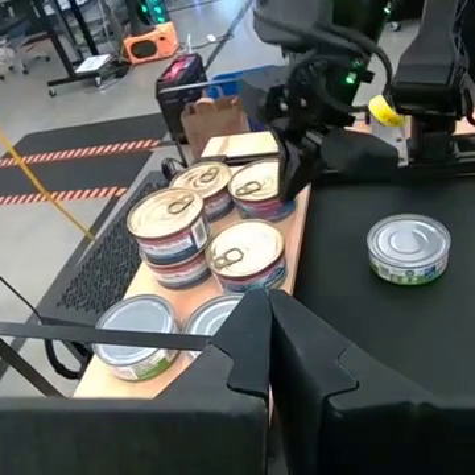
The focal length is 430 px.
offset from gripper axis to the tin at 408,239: 8 in right and 4 in down
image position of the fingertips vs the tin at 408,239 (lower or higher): lower
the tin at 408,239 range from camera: 19 in
